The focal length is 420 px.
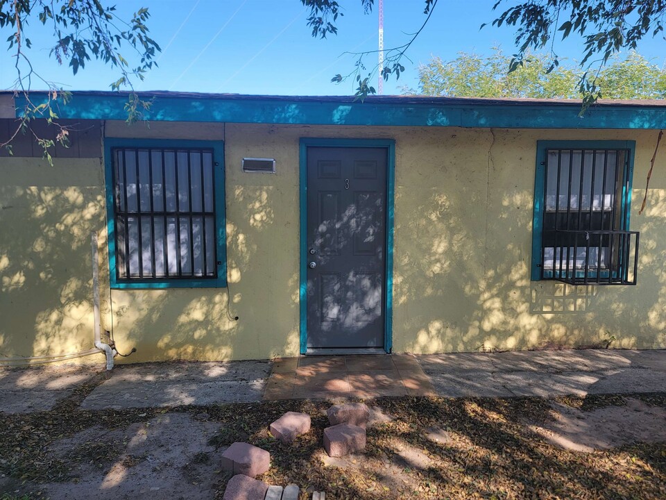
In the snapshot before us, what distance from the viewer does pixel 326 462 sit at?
9.07 feet

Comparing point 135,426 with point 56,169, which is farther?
point 56,169

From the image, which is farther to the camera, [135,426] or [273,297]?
[273,297]

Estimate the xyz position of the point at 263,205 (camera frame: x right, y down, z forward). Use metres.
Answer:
(-0.75, -0.48, 4.55)

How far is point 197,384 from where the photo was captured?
4.03 meters

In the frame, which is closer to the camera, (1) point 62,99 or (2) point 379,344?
(1) point 62,99

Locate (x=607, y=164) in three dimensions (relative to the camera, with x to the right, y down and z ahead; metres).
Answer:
(3.12, -0.97, 4.80)

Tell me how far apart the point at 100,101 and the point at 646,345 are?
252 inches

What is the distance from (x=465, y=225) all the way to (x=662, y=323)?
8.64 feet

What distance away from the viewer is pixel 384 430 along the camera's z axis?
124 inches

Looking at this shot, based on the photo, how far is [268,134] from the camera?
4.48m

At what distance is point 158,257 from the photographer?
4602mm

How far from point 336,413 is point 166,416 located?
4.64ft

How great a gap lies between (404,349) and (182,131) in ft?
11.1

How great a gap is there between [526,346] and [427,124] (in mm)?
2773

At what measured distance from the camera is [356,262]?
4.73 metres

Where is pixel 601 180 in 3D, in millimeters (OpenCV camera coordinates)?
(3070, -790, 4840)

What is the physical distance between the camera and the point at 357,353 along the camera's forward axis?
474cm

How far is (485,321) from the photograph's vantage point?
482 centimetres

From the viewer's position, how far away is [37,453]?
2.92 meters

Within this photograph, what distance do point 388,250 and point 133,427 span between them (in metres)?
2.92
